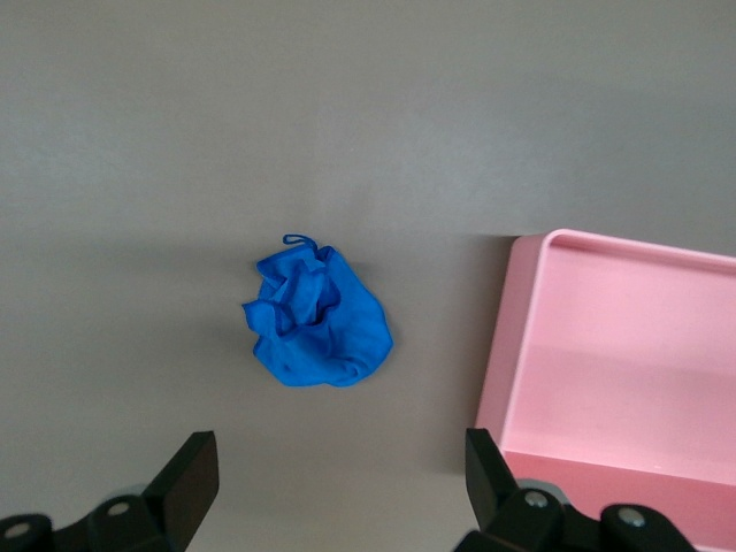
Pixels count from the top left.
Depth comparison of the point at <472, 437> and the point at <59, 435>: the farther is the point at <59, 435>.
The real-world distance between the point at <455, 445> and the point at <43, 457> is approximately 43.4 centimeters.
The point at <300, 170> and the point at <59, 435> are 37.4 centimeters apart.
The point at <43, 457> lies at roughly 46.5 centimeters from the camera.
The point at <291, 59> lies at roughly 40.8 centimeters from the camera.
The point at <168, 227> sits 43.1 centimeters from the camera.
